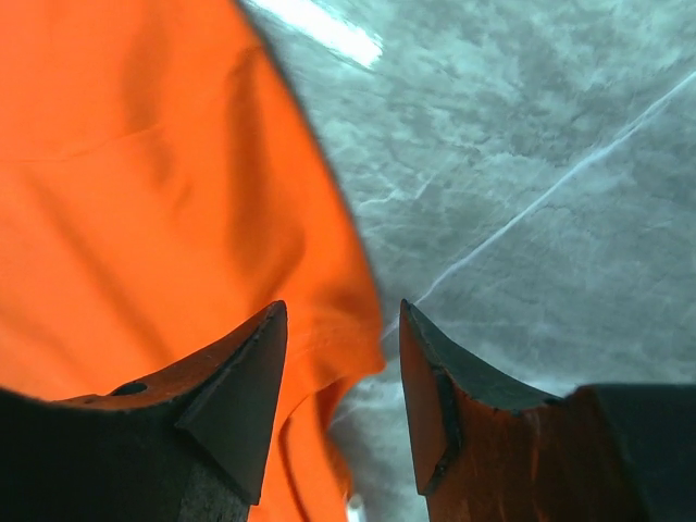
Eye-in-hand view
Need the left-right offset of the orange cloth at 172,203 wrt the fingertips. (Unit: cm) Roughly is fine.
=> 7 cm to the left.
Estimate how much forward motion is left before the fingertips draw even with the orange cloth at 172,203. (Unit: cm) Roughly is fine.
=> 5 cm.
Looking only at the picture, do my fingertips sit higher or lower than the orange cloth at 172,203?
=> Lower.
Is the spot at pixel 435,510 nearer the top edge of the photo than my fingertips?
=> No.
